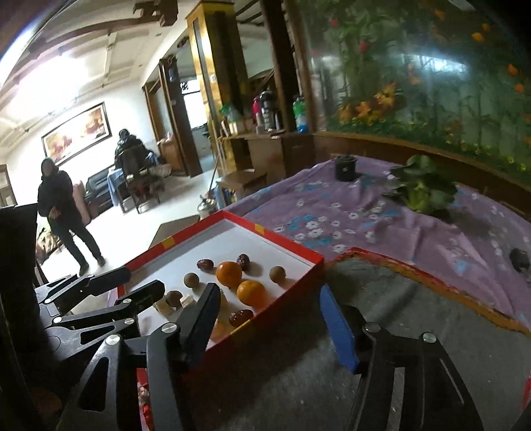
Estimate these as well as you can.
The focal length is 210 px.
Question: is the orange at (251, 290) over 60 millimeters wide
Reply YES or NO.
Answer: NO

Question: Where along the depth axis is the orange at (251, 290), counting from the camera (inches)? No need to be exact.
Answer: The orange at (251, 290) sits about 9 inches away.

